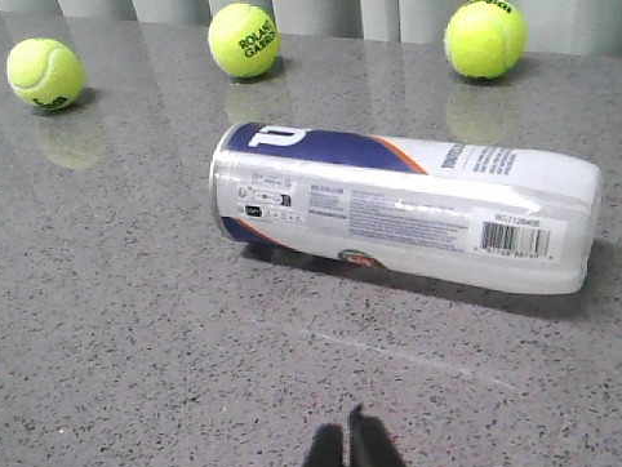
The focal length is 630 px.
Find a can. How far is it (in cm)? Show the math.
Position in the image: (496, 218)
Endpoints: (211, 188), (593, 228)
Size in the image = sqrt((593 - 211)**2 + (228 - 188)**2) = 384 px
Actual size ~ 20.3 cm
Distance = focal length * actual size / size in the image = 630 * 20.3 / 384 = 33.3 cm
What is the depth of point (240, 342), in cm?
34.6
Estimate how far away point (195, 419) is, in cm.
30.8
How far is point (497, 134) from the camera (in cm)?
49.1
